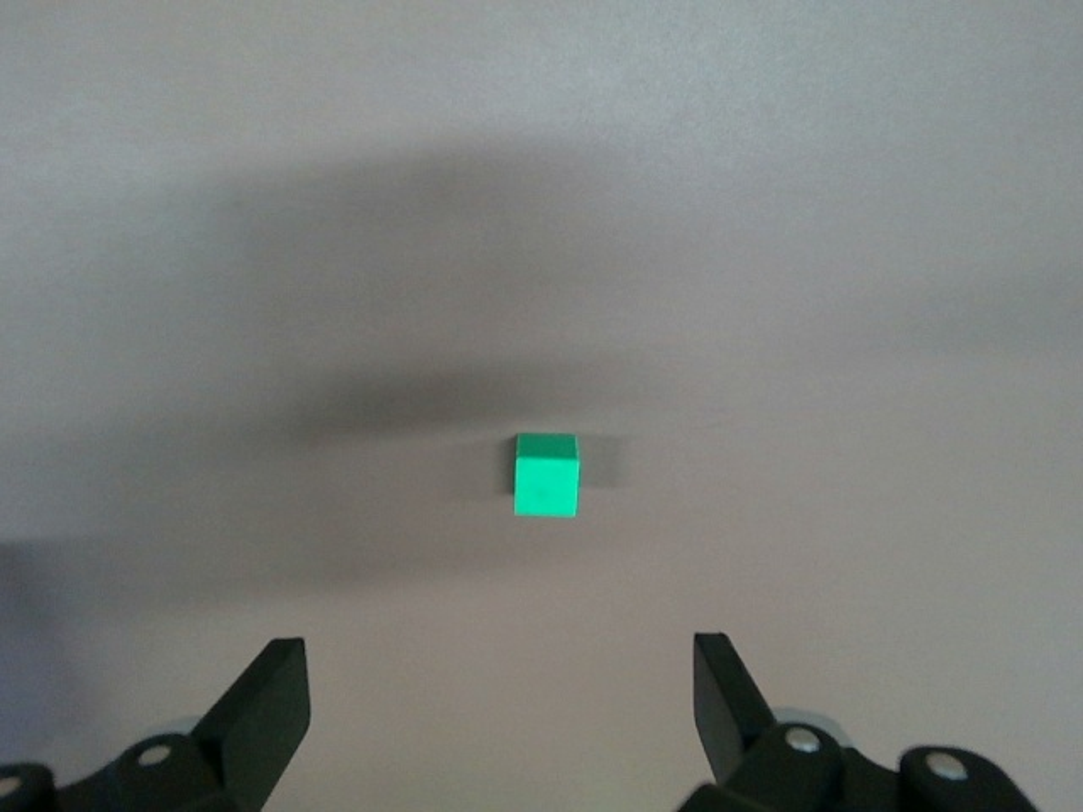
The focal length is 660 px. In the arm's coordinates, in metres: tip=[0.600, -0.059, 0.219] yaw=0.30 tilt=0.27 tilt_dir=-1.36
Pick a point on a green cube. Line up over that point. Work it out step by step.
Green cube: at (547, 457)
Spot straight below the gripper: (532, 363)
Error right in the picture: about 0.009 m
Error up in the picture: about -0.046 m
Picture right, in the arm's axes = (cos(yaw), sin(yaw)) = (cos(0.30), sin(0.30)) = (0.955, 0.296)
Picture up, in the arm's axes = (-sin(yaw), cos(yaw)) = (-0.296, 0.955)
Move = error right * picture right + error up * picture up = 0.009 * (0.955, 0.296) + (-0.046) * (-0.296, 0.955) = (0.022, -0.041) m
Goal = tip + move = (0.600, -0.059) + (0.022, -0.041) = (0.622, -0.100) m
Length of the move = sqrt(0.022^2 + (-0.041)^2) = 0.047 m
Lined up already (within 0.02 m)? 0.047 >= 0.02, so no
